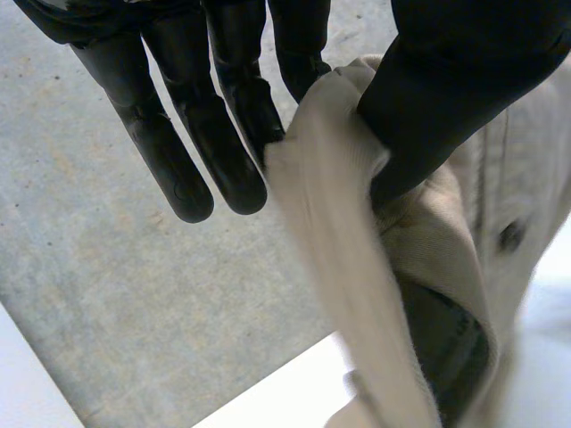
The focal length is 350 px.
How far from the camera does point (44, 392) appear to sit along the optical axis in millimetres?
641

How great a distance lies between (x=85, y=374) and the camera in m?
0.687

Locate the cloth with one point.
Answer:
(340, 231)

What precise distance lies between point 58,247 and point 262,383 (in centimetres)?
49.6

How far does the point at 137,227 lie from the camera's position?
27.80 inches

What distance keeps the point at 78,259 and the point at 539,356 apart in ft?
2.531

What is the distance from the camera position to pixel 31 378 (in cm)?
63.5

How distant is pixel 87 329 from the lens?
688 mm

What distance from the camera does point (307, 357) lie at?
74.4 cm

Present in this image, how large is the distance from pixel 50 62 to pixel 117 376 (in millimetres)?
632

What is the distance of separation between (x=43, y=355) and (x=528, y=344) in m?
0.824

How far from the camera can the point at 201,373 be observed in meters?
0.730

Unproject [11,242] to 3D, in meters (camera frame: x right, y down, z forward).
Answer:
(-0.526, 0.050, 0.663)

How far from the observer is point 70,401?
682 millimetres

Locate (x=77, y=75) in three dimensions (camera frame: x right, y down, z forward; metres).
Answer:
(-0.411, -0.279, 0.683)
